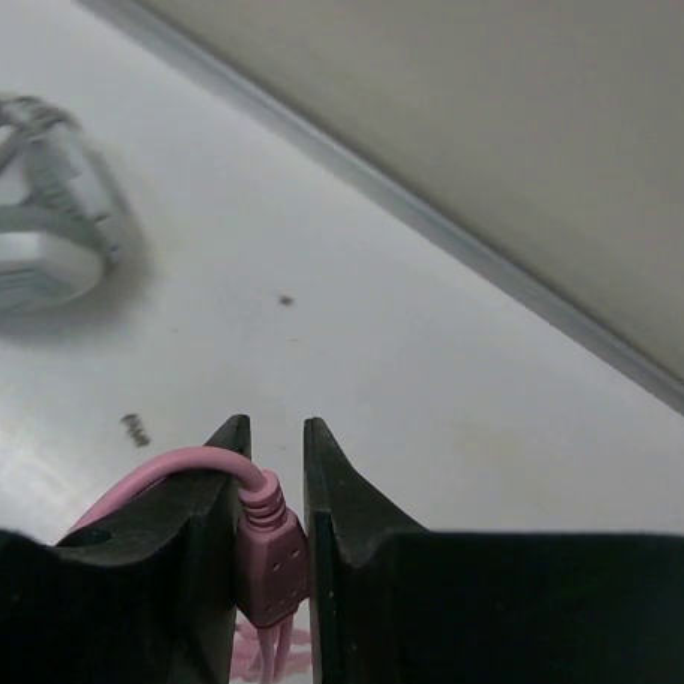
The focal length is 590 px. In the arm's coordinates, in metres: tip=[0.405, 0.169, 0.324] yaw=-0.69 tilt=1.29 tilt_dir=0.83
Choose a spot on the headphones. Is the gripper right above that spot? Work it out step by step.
Headphones: at (24, 231)
Going straight down, the gripper lands at: (218, 550)
Gap right in the image ≈ -0.144 m
Gap up in the image ≈ 0.185 m
Image right, in the arm's axes = (cos(yaw), sin(yaw)) = (cos(-0.69), sin(-0.69)) = (0.771, -0.637)
Image up, in the arm's axes = (-sin(yaw), cos(yaw)) = (0.637, 0.771)
Move = gap right × image right + gap up × image up = -0.144 × (0.771, -0.637) + 0.185 × (0.637, 0.771) = (0.007, 0.234) m
Target = tip + move = (0.405, 0.169) + (0.007, 0.234) = (0.412, 0.403) m
Length of the move = √(0.007² + 0.234²) = 0.234 m
Lined up (within 0.02 m)? 0.234 ≥ 0.02, so no
